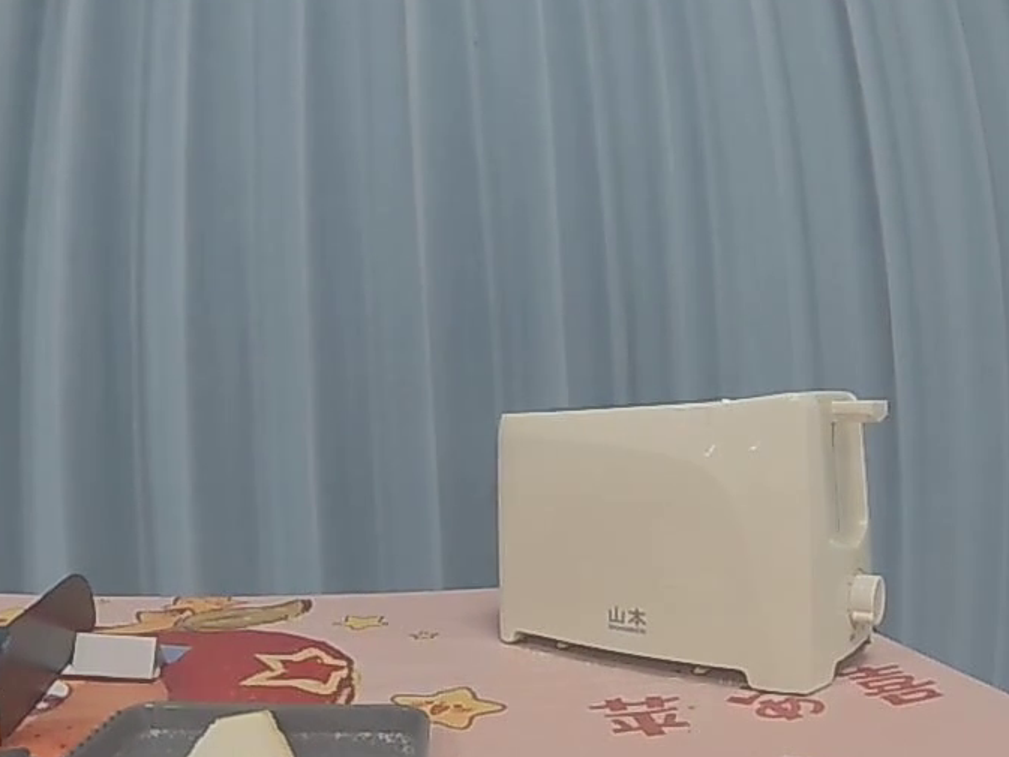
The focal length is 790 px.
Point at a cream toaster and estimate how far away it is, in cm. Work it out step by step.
Position in the image: (697, 534)
Edge pixels: (692, 403), (692, 664)
Apparent span = 664 - 403 = 261 px
Real span ≈ 14.7 cm
Depth = focal length · real span / apparent span = 790 · 14.7 / 261 = 44.5 cm
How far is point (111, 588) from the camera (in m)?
1.218
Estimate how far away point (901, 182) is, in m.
1.203
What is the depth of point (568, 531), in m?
0.482
